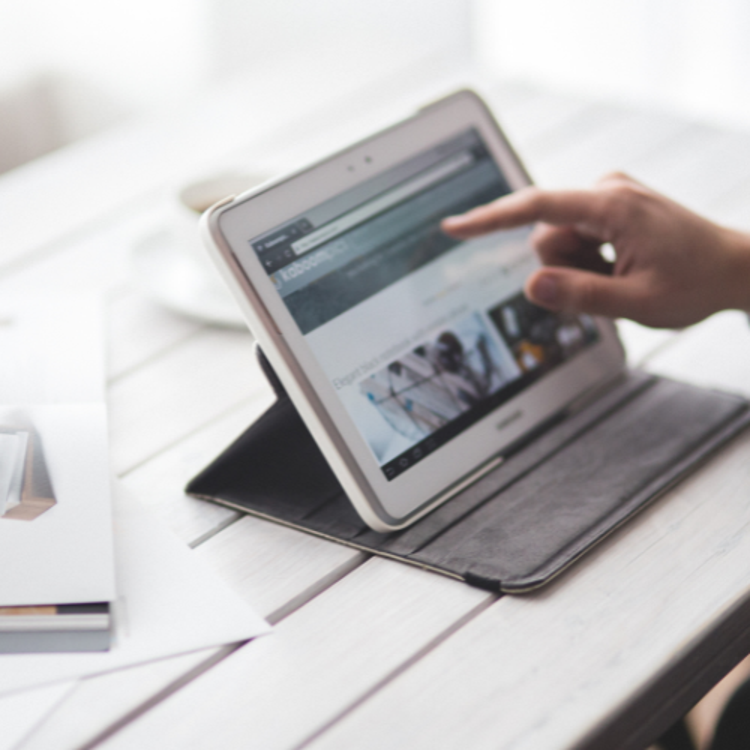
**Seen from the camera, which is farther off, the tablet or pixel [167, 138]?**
Pixel [167, 138]

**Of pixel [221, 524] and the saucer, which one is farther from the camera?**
The saucer

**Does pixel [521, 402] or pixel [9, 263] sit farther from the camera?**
Pixel [9, 263]

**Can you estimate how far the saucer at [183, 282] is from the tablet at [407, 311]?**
9.0 in

